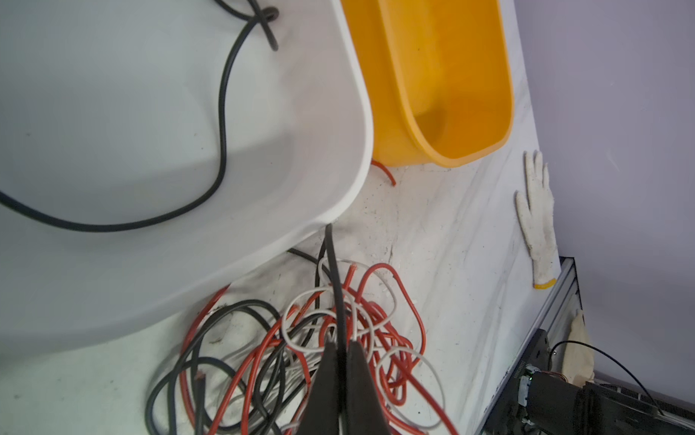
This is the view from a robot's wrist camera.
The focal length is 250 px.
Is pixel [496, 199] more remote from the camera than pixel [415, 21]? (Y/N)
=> Y.
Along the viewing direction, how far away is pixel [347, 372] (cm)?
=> 7.9 cm.
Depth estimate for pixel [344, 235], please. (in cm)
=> 20.2 cm.
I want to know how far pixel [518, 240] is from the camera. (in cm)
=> 39.3 cm.
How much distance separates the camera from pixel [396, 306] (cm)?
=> 22.9 cm.
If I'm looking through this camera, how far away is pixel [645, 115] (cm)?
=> 40.4 cm.
